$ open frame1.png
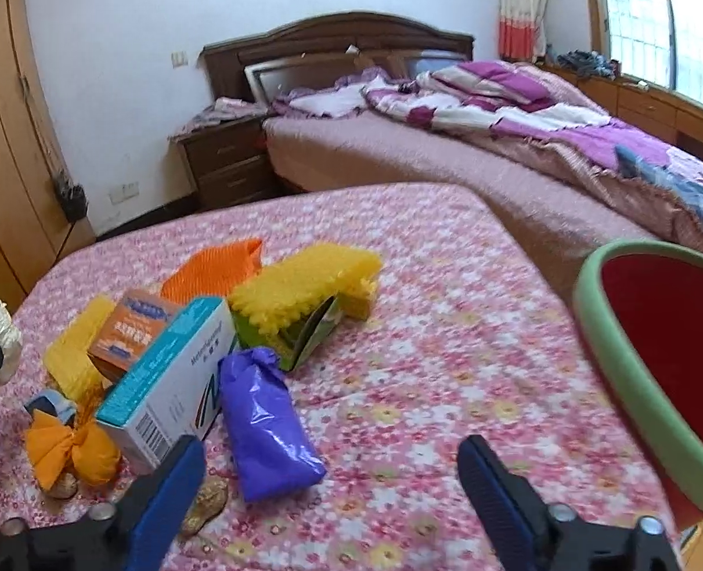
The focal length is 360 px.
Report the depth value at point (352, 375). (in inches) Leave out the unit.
7.3
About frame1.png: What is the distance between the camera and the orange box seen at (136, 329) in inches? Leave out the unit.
6.3
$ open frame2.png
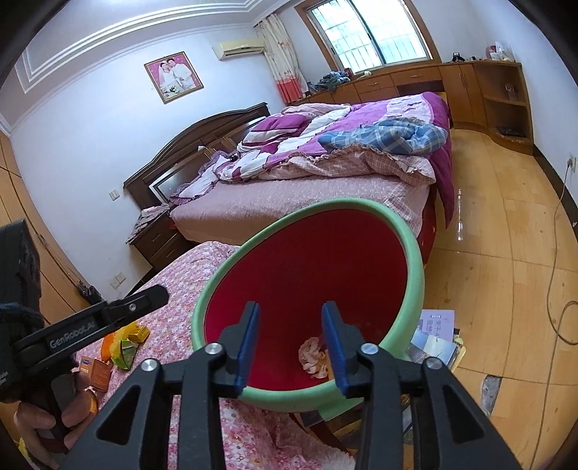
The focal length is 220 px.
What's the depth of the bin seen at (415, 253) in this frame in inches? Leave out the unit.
6.3
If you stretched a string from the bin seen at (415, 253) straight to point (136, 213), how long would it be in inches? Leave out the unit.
91.8
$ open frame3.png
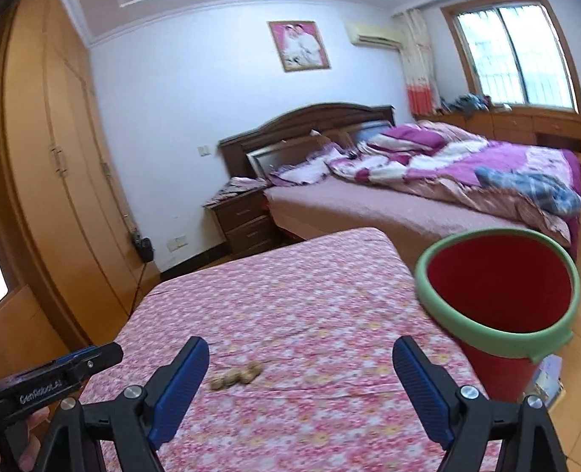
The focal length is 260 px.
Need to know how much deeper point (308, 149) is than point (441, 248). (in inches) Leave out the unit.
79.1
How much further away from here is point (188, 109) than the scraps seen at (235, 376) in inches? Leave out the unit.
67.3
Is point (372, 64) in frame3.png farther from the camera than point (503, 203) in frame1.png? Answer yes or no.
Yes
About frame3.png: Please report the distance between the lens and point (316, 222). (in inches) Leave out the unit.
56.0
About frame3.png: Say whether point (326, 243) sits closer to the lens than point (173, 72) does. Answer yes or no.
Yes
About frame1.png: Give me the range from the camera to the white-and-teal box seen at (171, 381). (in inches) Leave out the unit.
5.2
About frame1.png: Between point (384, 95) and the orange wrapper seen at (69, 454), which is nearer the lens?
orange wrapper seen at (69, 454)
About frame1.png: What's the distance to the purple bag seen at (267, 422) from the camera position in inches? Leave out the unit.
5.5
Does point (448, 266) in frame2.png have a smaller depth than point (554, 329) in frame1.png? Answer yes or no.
No
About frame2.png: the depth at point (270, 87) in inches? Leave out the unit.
105.0
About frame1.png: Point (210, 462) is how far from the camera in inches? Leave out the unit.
5.7
